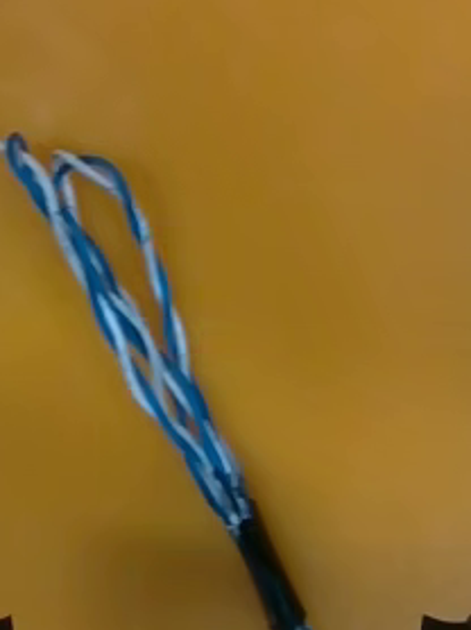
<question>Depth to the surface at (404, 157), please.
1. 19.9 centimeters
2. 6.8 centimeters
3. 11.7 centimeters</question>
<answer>3.</answer>
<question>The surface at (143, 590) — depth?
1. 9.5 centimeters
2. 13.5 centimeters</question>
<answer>2.</answer>
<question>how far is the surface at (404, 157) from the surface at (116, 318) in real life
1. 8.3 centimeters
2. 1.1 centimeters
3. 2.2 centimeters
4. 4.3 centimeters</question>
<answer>4.</answer>
